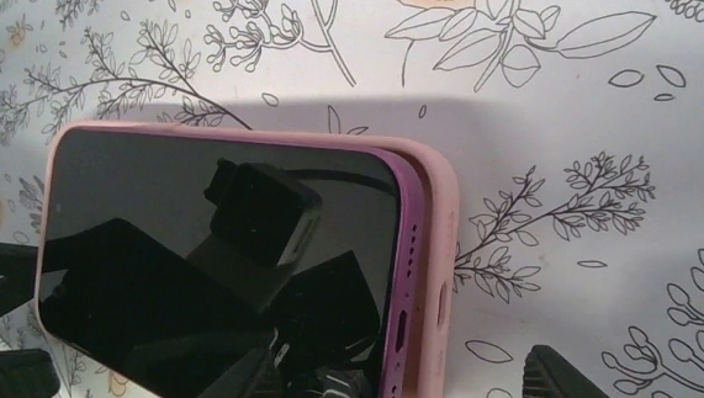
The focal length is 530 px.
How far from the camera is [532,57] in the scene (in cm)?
11.8

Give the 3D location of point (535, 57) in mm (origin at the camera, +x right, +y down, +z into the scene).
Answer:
(42, -33, 118)

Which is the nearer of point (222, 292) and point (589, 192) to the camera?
point (589, 192)

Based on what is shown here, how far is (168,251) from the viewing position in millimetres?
147

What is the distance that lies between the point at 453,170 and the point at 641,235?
4.4cm

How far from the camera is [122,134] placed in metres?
0.161

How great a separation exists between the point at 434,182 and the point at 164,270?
0.260ft

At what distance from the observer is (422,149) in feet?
0.404

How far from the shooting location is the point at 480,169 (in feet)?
0.408

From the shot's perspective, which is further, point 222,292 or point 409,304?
point 222,292

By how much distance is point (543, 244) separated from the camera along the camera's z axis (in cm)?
11.6

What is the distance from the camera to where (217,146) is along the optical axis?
13.8cm

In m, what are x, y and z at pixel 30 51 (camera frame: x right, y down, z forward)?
(-0.131, -0.061, 0.226)

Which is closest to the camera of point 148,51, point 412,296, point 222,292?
point 412,296

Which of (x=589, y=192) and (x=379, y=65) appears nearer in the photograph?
(x=589, y=192)

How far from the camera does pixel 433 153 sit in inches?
4.92

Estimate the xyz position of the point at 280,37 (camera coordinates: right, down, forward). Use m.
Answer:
(-0.021, -0.048, 0.157)

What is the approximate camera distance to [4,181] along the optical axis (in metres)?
0.232

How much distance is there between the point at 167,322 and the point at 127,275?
0.022m

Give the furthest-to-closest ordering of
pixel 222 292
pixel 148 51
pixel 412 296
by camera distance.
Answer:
1. pixel 148 51
2. pixel 222 292
3. pixel 412 296

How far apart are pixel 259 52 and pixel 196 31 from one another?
2.9cm

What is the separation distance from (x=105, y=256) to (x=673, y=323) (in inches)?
5.99
